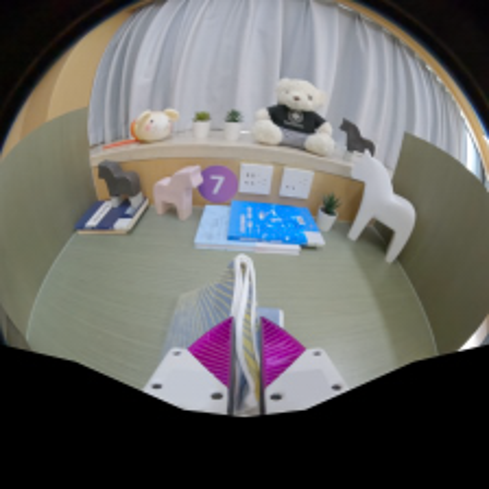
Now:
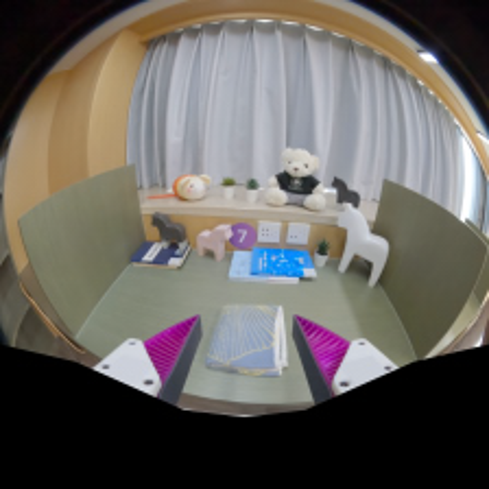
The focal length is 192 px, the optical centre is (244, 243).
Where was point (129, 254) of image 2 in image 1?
[75, 220]
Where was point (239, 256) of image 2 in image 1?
[211, 213]
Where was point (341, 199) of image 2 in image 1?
[351, 148]
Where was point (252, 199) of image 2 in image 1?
[233, 137]
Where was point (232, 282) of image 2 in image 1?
[200, 252]
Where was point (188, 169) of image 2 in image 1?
[156, 112]
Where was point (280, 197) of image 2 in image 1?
[273, 133]
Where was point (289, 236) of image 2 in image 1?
[284, 187]
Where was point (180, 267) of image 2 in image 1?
[129, 231]
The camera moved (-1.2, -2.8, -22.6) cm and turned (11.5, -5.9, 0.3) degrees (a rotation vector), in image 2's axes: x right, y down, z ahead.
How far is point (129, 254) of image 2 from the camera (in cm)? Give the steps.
Same point in image 1: (75, 220)
Lens distortion: too large to triangulate
Depth ≈ 70.6 cm
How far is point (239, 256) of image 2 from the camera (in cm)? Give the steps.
Same point in image 1: (211, 213)
Lens distortion: small
Corrected for the turn = (211, 213) rotated by (-11.5, 5.9, -0.3) degrees = (231, 252)
Shift in x = 231 − 239 = -8 px, too small to triangulate
Depth ≈ 76.6 cm
